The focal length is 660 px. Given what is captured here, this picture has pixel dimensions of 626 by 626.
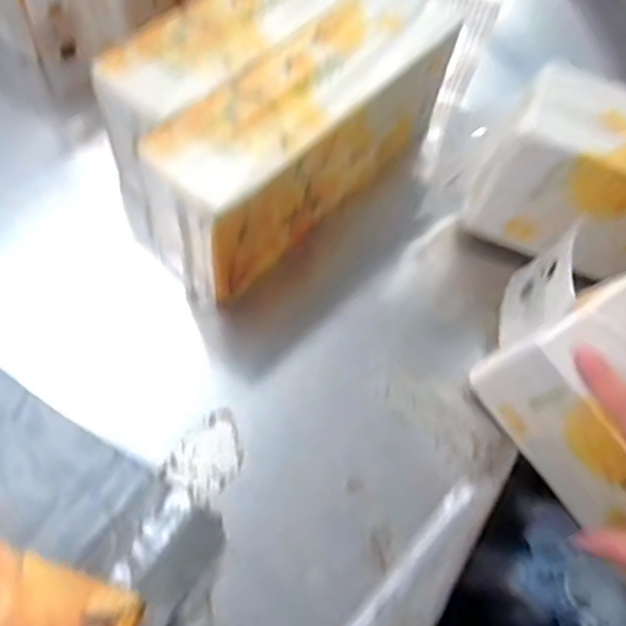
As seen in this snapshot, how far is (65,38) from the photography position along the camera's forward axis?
0.62 m

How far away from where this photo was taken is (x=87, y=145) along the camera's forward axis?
2.179 feet

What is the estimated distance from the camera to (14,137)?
651 mm

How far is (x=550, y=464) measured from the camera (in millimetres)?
491

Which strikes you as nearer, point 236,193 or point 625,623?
point 236,193

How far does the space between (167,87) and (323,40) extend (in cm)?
13.3

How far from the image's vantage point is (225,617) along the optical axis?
1.474 feet

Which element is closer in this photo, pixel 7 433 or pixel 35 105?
pixel 7 433

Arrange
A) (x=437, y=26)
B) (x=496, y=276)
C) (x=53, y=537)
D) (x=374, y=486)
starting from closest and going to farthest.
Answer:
(x=53, y=537) < (x=374, y=486) < (x=437, y=26) < (x=496, y=276)

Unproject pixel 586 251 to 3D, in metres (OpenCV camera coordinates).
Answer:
(0.231, -0.052, 0.562)

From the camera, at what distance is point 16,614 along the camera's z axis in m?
0.35

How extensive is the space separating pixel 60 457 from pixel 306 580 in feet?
0.65

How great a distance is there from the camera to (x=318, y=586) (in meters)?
0.46

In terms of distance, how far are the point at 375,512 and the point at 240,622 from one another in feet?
0.40

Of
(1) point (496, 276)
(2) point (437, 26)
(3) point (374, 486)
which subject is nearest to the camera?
(3) point (374, 486)

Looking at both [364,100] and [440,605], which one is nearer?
[440,605]

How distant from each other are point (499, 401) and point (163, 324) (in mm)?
287

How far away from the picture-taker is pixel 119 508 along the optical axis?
0.46m

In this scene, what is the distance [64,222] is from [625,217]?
49.1 centimetres

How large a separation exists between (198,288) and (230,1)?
0.800ft

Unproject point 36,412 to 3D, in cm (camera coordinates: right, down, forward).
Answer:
(-20.8, 7.5, 48.8)

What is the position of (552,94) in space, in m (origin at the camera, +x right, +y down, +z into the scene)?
(0.186, -0.170, 0.513)

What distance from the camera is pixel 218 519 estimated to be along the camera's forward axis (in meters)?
0.47
